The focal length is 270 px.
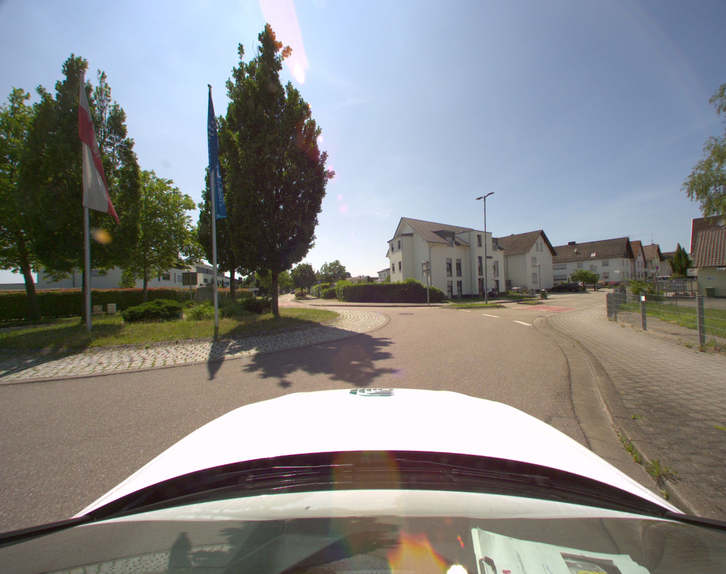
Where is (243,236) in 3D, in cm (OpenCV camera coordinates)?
(-489, -189, 1065)

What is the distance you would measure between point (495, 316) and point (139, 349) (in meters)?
13.4

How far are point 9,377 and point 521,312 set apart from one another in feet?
62.8

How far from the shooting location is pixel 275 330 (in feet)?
28.2

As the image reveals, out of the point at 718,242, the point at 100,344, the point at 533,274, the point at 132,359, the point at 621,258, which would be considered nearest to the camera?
the point at 132,359

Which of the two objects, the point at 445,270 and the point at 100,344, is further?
the point at 445,270

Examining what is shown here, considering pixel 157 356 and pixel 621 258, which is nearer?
pixel 157 356

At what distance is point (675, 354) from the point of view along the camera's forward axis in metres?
5.38

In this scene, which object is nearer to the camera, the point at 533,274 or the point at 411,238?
the point at 411,238

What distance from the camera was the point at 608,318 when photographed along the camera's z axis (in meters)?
11.4

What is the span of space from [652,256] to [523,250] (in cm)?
6728

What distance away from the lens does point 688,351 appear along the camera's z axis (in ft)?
18.1

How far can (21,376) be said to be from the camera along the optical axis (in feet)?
15.7

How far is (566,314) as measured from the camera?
14.6 meters

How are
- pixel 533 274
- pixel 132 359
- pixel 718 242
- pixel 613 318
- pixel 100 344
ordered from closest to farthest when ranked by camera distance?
pixel 132 359
pixel 100 344
pixel 613 318
pixel 718 242
pixel 533 274

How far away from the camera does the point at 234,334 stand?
7914 mm

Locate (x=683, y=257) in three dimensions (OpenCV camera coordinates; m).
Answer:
(47.45, -4.13, 40.86)

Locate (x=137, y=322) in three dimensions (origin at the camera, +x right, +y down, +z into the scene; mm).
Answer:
(-8470, 1339, 9990)

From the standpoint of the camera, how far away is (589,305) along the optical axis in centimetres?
2132

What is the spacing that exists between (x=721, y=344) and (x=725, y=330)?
0.29 meters

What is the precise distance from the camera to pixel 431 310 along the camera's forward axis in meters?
16.1

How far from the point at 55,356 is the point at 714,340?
14.1m

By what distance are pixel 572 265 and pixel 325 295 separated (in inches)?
2529
